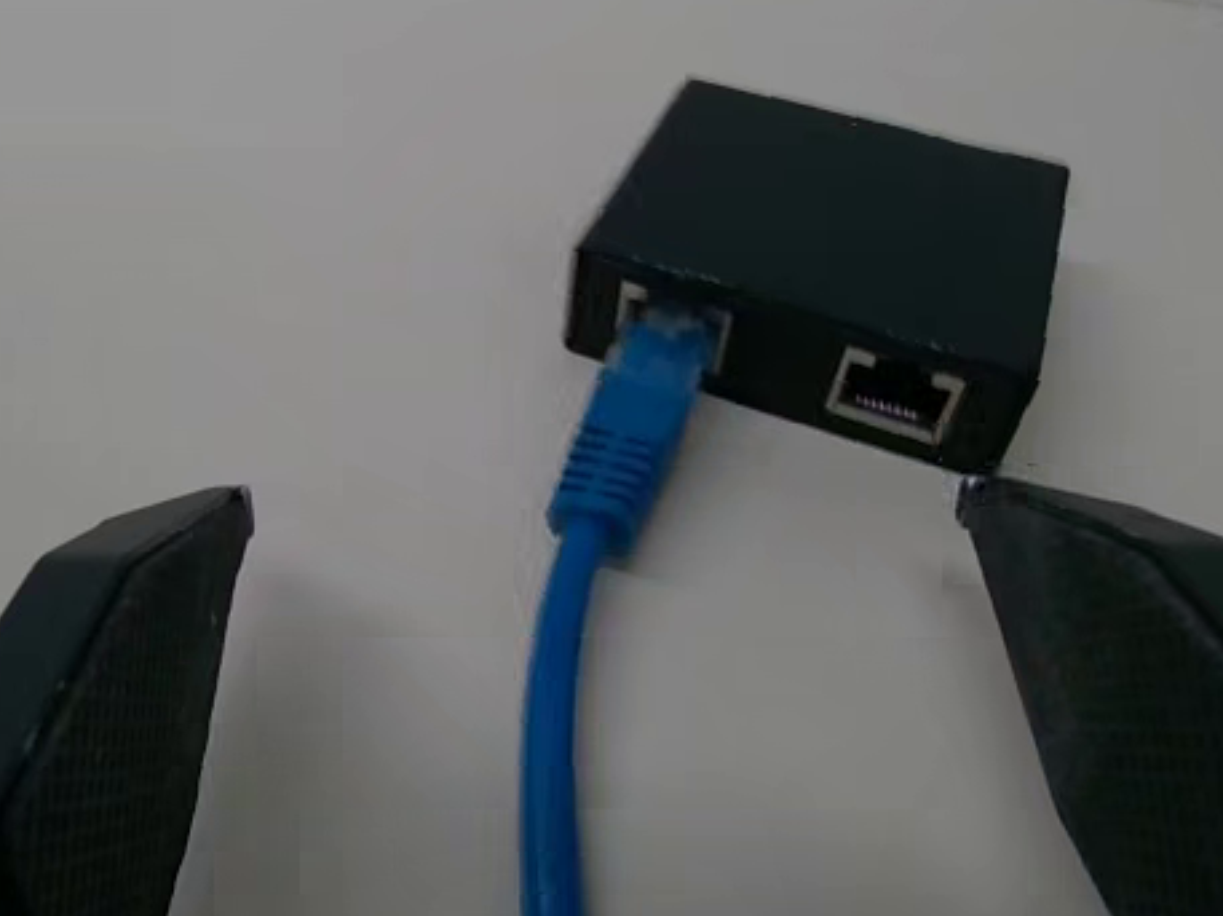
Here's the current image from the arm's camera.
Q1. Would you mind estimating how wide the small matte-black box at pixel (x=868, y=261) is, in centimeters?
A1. 5.6 cm

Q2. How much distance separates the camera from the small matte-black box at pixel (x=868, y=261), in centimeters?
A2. 13.4 cm

